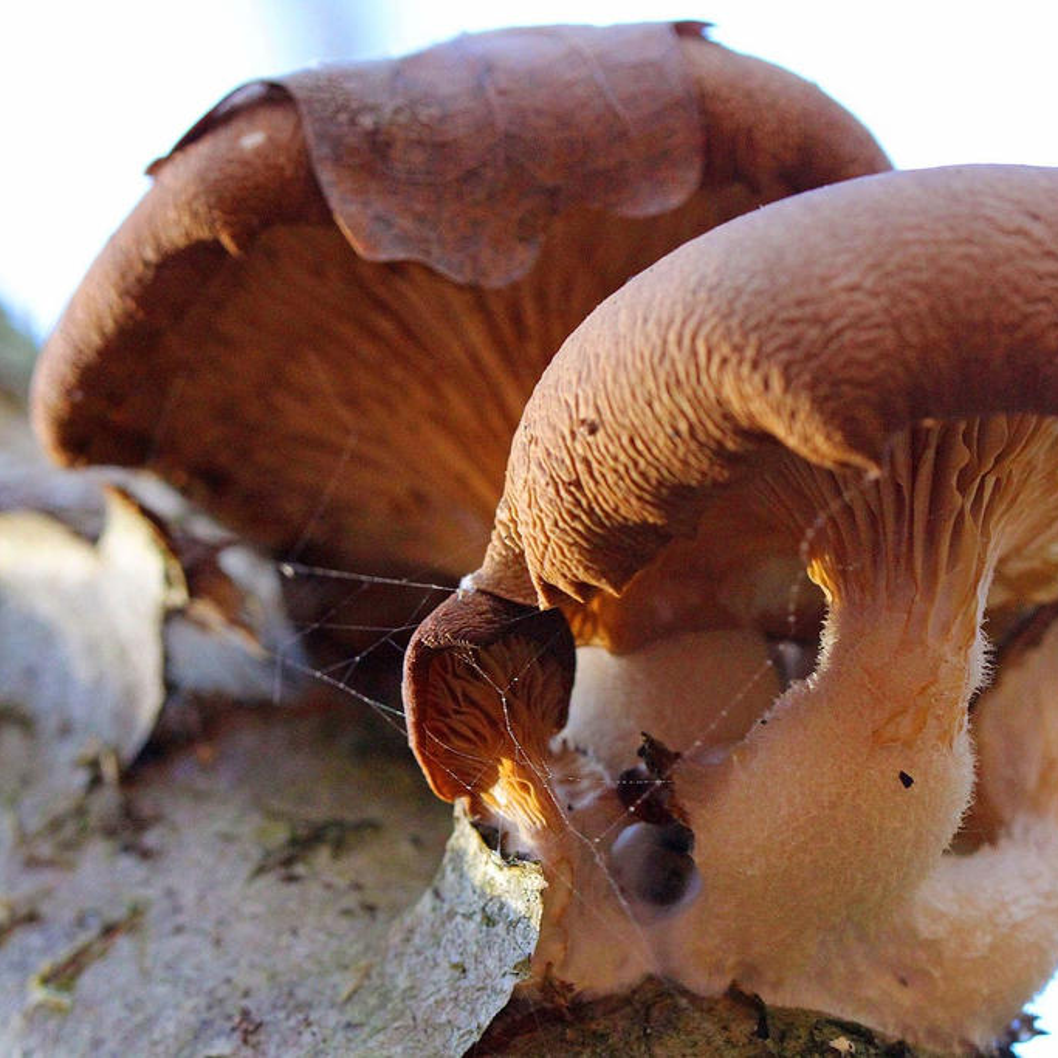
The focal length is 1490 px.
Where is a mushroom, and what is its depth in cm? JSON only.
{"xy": [908, 541], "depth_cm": 11.3}
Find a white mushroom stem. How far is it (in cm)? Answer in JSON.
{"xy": [869, 697], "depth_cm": 11.4}
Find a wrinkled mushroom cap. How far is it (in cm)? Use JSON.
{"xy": [408, 271], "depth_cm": 13.6}
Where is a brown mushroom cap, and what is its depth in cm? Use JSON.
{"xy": [862, 395], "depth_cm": 8.9}
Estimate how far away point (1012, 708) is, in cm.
14.9
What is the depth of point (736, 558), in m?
0.13
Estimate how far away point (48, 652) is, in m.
0.18
